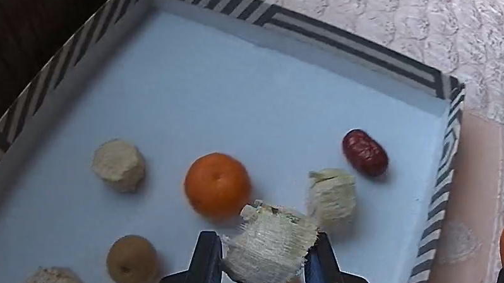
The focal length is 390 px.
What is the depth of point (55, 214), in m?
0.19
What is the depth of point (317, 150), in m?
0.22
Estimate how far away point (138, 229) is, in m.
0.19
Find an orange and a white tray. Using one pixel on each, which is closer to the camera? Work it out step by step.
Orange: pixel (218, 186), depth: about 17.7 cm
White tray: pixel (246, 78), depth: about 24.2 cm
Comparison: 17.7 < 24.2
Closer to the camera: orange
